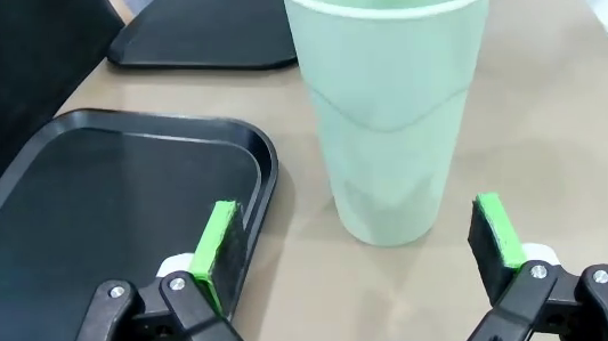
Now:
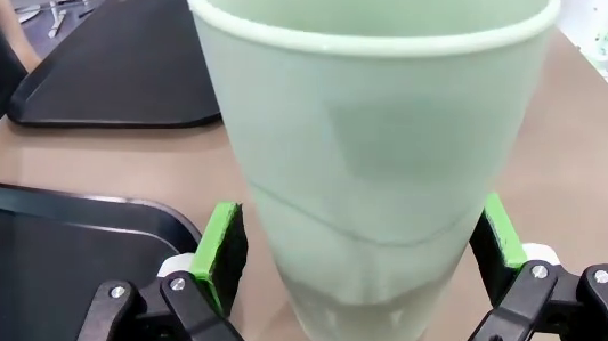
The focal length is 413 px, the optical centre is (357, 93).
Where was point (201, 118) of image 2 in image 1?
[274, 62]
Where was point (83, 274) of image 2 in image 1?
[177, 171]
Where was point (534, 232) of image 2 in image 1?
[523, 162]
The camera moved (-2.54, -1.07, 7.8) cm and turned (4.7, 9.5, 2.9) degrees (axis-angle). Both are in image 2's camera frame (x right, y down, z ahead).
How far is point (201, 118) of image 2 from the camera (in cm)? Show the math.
In image 1: (274, 62)
Lens distortion: too large to triangulate
Estimated depth ≈ 28.6 cm
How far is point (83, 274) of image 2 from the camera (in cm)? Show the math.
In image 1: (177, 171)
Lens distortion: too large to triangulate
Estimated depth ≈ 17.4 cm
